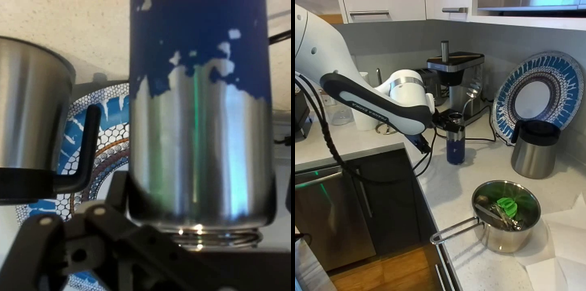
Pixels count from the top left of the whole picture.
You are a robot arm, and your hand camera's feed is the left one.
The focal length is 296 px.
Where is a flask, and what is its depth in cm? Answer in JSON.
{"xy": [200, 132], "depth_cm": 13.1}
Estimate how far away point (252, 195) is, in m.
0.132
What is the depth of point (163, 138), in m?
0.135
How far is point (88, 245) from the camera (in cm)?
11.5
